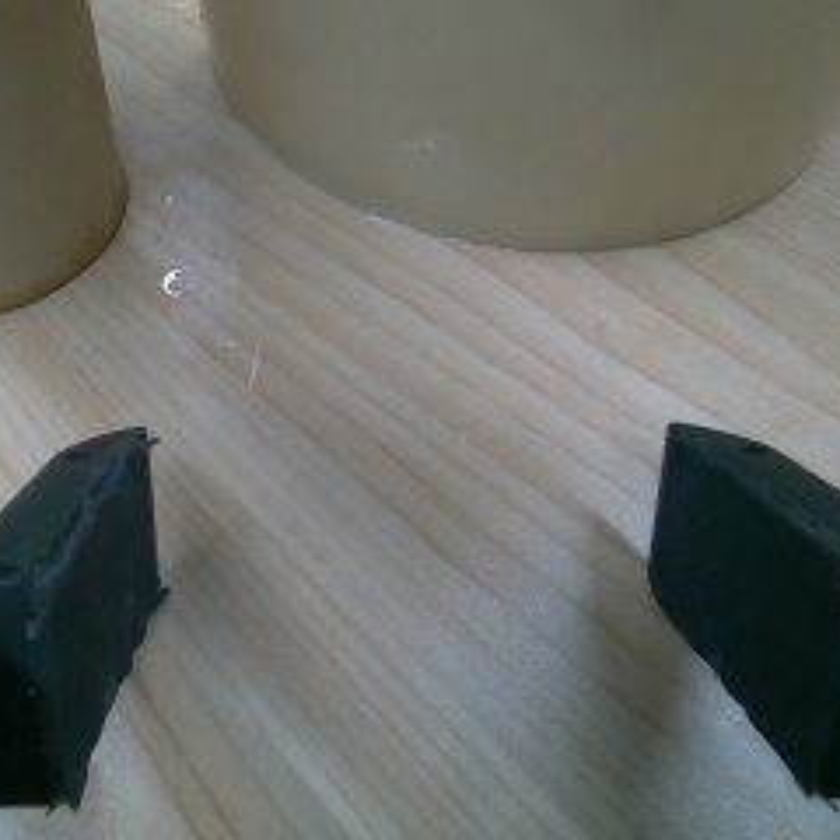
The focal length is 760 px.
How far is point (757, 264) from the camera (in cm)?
13.4
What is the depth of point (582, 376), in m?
0.122
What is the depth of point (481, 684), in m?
0.098
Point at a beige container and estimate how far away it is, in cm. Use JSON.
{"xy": [526, 124], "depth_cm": 11.4}
